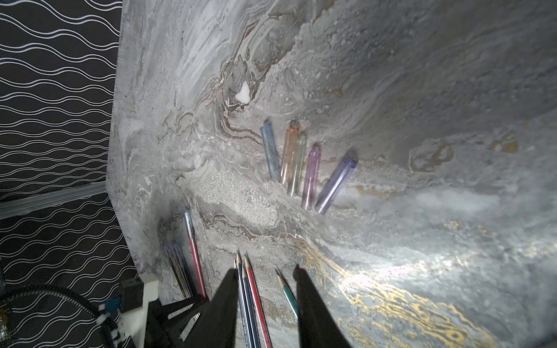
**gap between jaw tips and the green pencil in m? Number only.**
0.132

